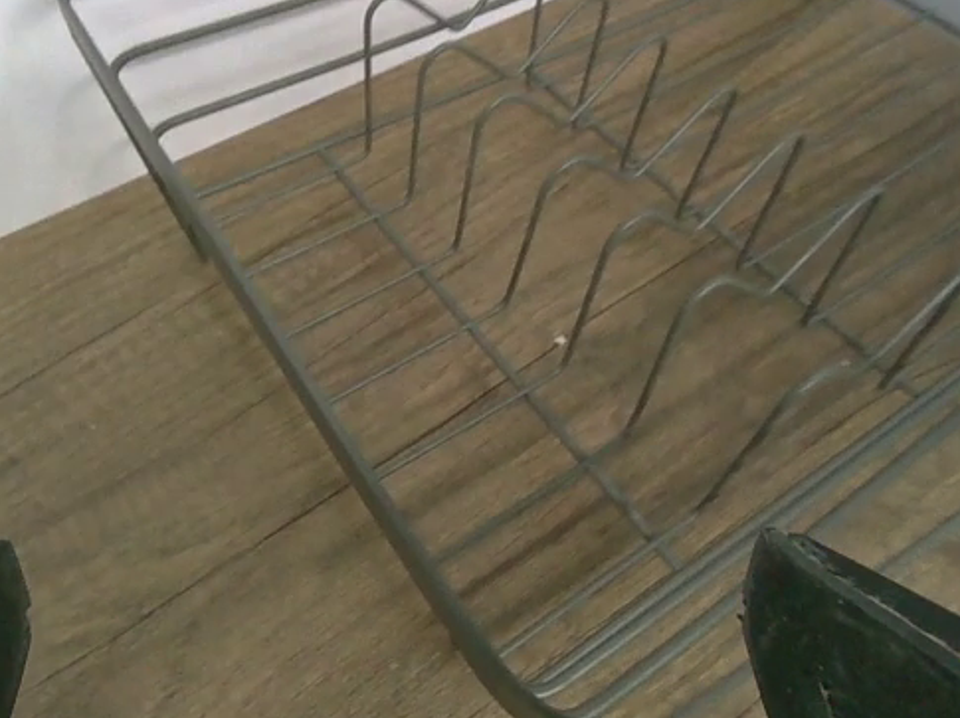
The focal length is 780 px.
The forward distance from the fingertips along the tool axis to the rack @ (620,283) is 207mm.
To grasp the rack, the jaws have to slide right.
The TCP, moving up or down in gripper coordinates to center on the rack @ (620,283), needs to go 50mm down.
